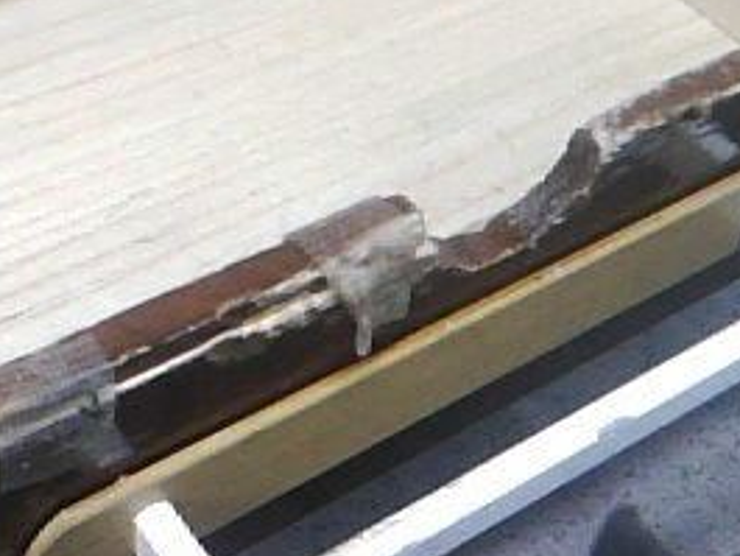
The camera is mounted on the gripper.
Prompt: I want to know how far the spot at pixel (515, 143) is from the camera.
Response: Roughly 355 millimetres.

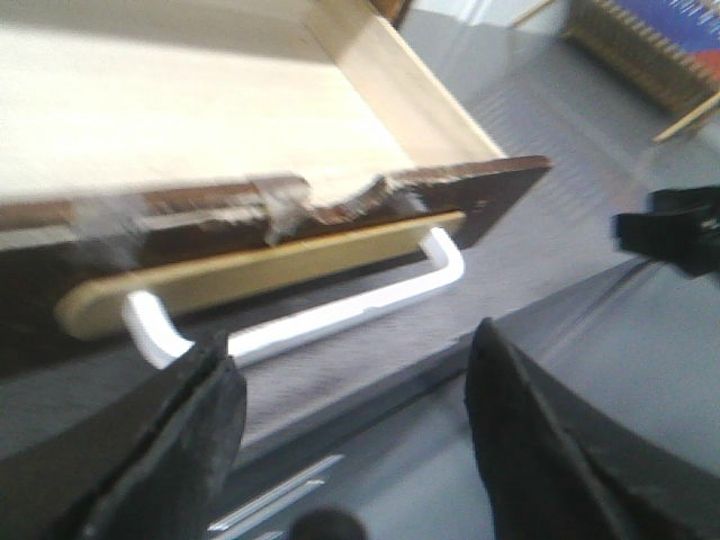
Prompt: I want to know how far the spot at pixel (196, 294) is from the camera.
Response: Roughly 198 millimetres.

